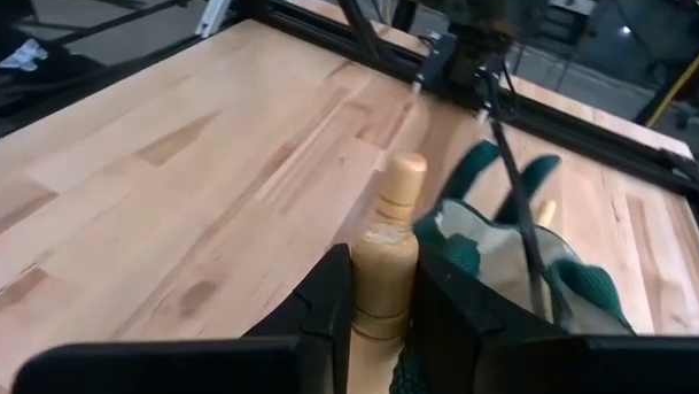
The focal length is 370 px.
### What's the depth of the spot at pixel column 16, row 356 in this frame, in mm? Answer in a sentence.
The z-distance from the camera to the spot at pixel column 16, row 356 is 228 mm.

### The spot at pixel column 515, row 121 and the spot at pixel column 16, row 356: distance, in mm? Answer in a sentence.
The Euclidean distance from the spot at pixel column 515, row 121 to the spot at pixel column 16, row 356 measures 599 mm.

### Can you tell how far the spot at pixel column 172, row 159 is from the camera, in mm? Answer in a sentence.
In camera coordinates, the spot at pixel column 172, row 159 has a depth of 369 mm.

